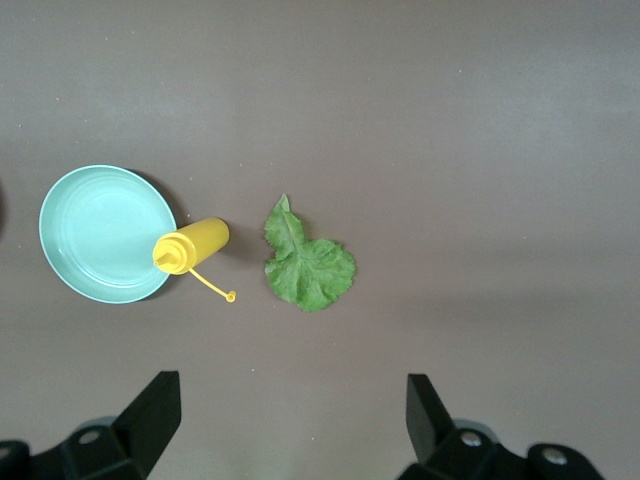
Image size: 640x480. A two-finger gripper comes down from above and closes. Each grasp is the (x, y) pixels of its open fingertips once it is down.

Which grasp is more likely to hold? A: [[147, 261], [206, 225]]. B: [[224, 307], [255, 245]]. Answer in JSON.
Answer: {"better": "A", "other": "off_balance"}

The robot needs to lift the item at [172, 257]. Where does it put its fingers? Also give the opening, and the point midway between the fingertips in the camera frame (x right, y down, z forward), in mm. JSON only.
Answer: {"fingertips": [[164, 282], [197, 216]], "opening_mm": 87, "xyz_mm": [-158, 10, 431]}

